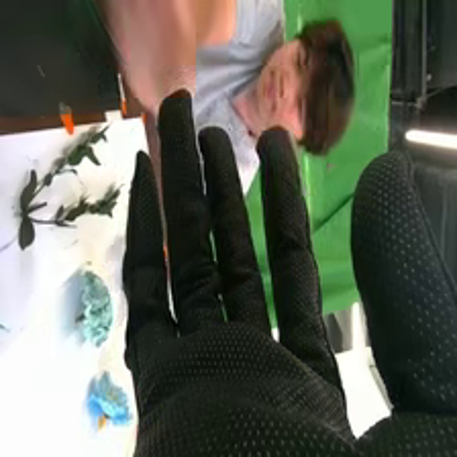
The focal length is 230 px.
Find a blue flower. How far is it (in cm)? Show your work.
Location: (96, 321)
Edges: (82, 309), (111, 309)
Apparent span = 111 - 82 = 29 px
Actual span ~ 2.8 cm
Depth = focal length * actual span / apparent span = 230 * 2.8 / 29 = 22.2 cm
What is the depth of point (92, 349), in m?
0.252
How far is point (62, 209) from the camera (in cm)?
22.7
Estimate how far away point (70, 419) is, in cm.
21.7
